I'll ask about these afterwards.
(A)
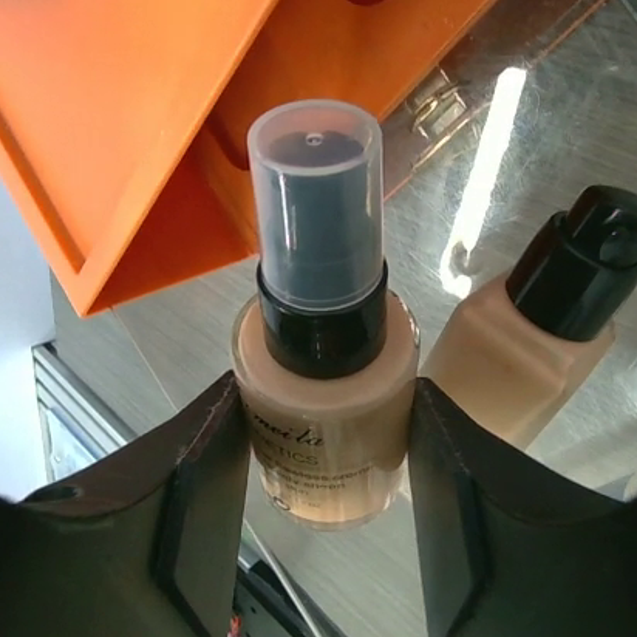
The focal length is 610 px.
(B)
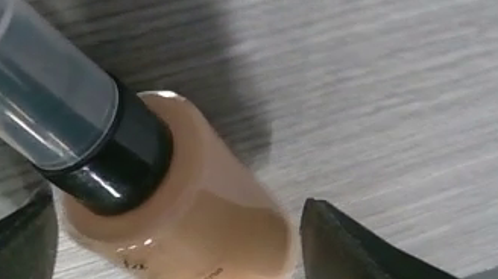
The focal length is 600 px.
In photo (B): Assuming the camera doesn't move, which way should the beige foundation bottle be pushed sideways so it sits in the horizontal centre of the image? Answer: Right
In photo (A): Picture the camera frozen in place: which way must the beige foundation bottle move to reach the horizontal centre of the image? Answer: Left
